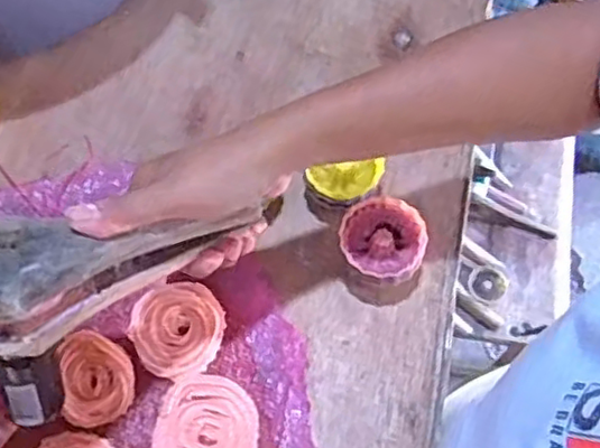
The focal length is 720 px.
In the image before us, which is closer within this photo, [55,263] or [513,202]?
[55,263]

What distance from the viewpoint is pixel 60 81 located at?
66.8cm

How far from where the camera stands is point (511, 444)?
13.36 inches

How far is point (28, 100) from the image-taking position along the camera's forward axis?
660mm

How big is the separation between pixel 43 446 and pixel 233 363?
0.143 m

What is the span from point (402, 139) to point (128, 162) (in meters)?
0.265

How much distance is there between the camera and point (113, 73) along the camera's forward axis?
2.196ft

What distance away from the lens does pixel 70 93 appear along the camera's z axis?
0.667m

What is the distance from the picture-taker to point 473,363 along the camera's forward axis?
140.0 cm

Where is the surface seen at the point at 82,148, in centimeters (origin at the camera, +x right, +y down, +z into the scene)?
(-18.6, -6.5, 62.0)

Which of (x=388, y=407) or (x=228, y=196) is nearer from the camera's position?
(x=228, y=196)

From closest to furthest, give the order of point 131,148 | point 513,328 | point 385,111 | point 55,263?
point 55,263, point 385,111, point 131,148, point 513,328

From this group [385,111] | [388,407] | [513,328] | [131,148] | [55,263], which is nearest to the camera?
[55,263]

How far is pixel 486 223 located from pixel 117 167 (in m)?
0.770

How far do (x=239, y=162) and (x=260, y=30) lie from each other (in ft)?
0.940

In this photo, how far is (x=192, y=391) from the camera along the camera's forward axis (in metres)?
0.519

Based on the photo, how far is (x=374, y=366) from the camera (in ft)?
1.748

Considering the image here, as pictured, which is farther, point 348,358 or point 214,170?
point 348,358

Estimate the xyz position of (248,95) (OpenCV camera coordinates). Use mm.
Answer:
(-46, -113, 642)

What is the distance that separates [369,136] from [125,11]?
1.234 ft

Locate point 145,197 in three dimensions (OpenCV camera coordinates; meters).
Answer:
(-0.085, -0.014, 0.399)

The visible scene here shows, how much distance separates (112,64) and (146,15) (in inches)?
2.38

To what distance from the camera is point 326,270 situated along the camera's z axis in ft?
1.864
